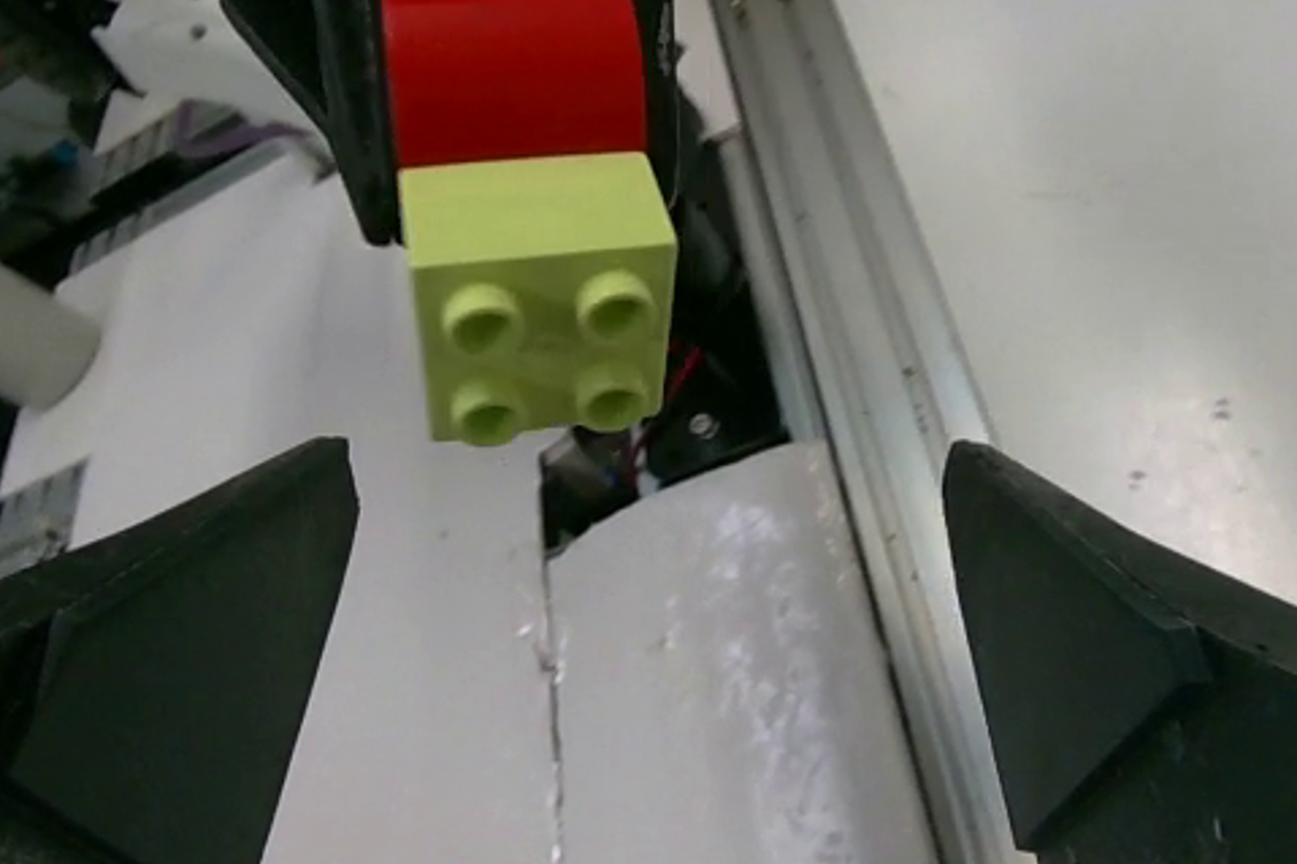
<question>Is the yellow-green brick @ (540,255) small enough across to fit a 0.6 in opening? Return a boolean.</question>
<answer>False</answer>
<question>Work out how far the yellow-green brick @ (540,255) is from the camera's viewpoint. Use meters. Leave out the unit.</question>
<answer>0.124</answer>
